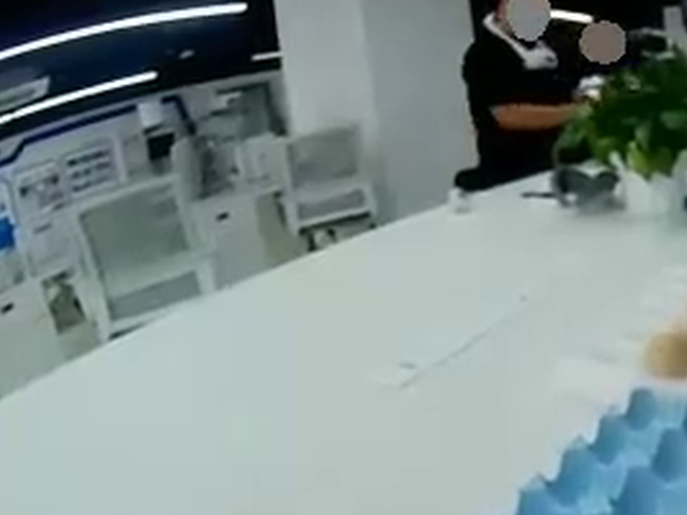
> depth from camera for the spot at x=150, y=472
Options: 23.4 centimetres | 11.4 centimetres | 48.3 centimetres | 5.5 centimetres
48.3 centimetres
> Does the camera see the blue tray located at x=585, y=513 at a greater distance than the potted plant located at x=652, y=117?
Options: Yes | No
No
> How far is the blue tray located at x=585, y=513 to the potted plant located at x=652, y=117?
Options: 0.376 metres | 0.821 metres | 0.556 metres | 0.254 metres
0.821 metres
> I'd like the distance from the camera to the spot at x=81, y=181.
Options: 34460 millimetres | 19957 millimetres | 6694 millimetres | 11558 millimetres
6694 millimetres
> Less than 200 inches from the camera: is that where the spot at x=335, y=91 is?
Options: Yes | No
Yes
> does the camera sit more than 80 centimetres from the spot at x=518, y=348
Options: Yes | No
No
